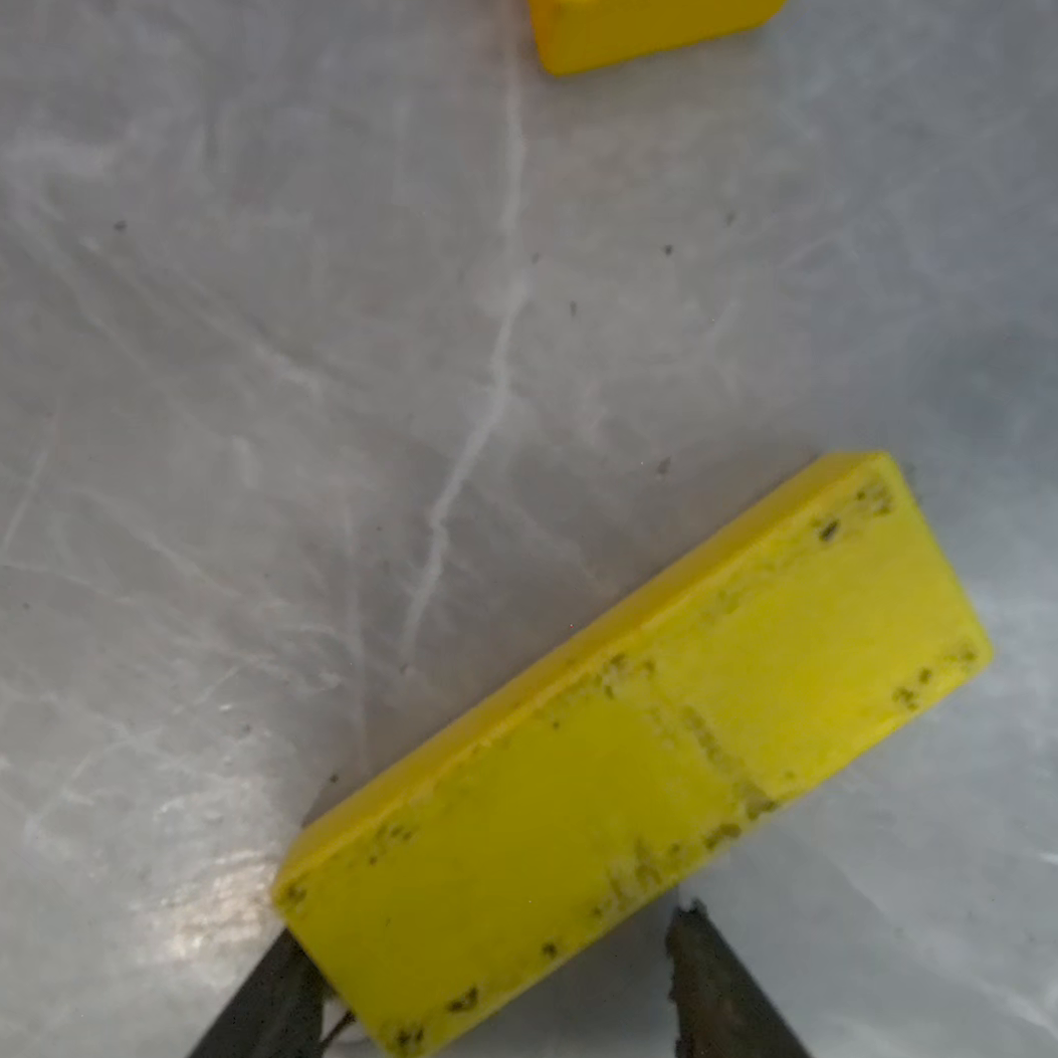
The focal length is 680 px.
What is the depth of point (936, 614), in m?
0.08
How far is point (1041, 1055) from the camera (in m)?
0.11
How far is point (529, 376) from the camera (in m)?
0.09
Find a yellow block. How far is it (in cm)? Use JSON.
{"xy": [793, 642], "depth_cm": 8.3}
